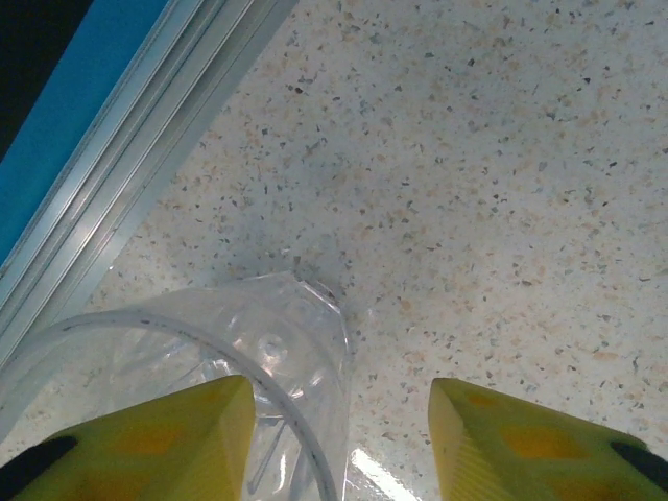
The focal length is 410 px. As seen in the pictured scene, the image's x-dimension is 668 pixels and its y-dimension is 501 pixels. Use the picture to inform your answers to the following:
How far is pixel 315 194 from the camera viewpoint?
0.16m

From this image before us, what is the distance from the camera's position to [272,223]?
16.4 centimetres

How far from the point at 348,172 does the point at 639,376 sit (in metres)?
0.13

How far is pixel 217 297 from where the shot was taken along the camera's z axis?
0.17 m

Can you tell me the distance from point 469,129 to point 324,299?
8.4cm

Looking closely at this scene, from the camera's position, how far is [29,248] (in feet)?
0.64

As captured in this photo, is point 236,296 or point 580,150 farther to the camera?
point 236,296

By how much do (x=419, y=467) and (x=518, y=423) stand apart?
11.5 cm

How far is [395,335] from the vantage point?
0.530ft

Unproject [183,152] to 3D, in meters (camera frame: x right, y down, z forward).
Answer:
(-0.062, -0.040, 0.168)

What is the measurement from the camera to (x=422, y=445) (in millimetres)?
165

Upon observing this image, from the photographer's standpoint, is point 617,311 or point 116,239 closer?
point 617,311

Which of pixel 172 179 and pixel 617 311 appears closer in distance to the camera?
pixel 617 311

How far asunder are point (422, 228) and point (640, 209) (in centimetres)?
7.5

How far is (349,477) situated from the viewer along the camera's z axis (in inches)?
6.81

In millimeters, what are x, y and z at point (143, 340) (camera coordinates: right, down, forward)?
(-83, 40, 177)

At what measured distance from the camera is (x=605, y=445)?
0.06 m
